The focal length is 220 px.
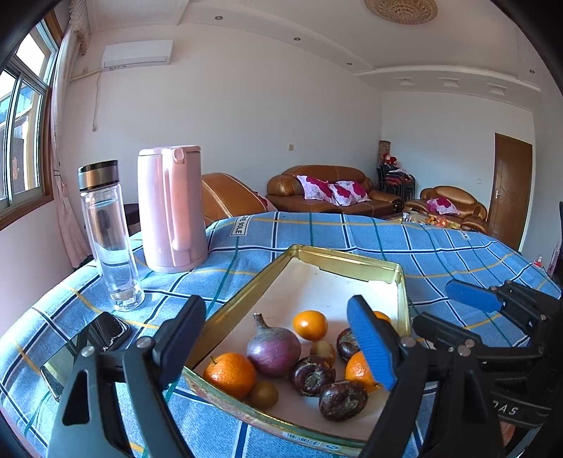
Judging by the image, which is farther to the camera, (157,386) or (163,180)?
(163,180)

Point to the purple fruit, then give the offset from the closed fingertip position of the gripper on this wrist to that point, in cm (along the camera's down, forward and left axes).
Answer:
[273,349], offset (5.8, 3.8, 0.1)

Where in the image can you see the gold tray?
(399, 283)

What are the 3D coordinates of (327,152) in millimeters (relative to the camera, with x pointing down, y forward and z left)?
(-1437, 3203, -848)

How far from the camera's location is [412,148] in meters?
3.382

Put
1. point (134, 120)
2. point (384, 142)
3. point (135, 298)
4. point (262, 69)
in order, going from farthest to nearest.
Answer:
point (384, 142) > point (262, 69) > point (134, 120) > point (135, 298)

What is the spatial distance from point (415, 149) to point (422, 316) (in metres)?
4.601

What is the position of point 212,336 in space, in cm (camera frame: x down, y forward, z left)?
(10.1, 20.5, 6.6)

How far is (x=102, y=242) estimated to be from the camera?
220 millimetres

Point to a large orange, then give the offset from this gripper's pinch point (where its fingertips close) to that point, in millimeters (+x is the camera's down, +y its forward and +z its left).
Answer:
(229, 374), offset (70, 12, 36)

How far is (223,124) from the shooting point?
7.283 ft

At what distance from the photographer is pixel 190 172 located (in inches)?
13.19

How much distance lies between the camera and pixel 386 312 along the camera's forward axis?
26.6 cm

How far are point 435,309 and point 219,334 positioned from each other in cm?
32.1

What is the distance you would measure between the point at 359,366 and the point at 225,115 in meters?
2.665

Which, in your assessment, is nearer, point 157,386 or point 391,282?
point 157,386

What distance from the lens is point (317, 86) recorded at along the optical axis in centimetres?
270.6

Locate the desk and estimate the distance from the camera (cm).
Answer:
(316, 232), 45.9 cm

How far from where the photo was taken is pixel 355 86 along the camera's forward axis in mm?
3084

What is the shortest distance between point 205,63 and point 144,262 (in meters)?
2.578

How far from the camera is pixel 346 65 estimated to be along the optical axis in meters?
2.677
